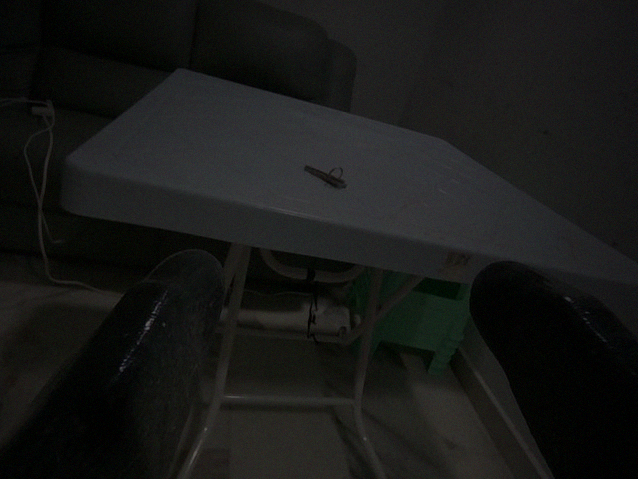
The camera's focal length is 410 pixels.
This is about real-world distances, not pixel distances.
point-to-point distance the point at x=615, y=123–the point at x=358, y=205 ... 90.3cm
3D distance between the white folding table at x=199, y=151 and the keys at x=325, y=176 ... 15.5cm
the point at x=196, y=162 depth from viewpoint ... 44.1cm
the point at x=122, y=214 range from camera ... 36.3cm
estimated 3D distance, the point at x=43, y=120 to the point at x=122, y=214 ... 104.6cm
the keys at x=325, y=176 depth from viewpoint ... 51.4cm
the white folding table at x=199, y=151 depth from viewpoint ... 47.4cm
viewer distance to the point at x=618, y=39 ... 103.4cm
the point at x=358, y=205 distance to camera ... 46.9cm
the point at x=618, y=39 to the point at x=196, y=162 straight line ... 115.5cm
